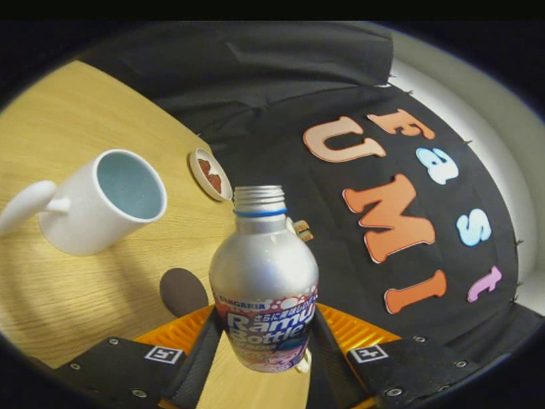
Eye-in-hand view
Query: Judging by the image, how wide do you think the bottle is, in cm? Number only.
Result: 5.9
